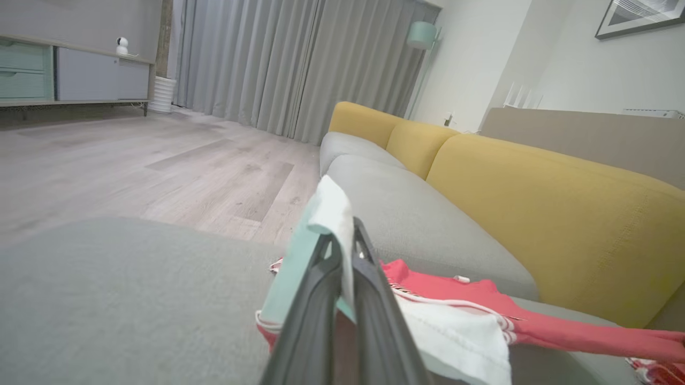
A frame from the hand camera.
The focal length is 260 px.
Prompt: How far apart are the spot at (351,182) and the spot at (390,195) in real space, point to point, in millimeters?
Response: approx 174 millimeters

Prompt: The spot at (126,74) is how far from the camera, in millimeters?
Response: 2016 millimeters from the camera.

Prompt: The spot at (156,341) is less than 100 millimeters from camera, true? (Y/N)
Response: N

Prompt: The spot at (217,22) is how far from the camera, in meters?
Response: It's roughly 3.118 meters from the lens.

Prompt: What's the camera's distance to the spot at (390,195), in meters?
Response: Somewhere near 0.887 meters.

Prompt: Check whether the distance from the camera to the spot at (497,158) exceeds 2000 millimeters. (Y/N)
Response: N

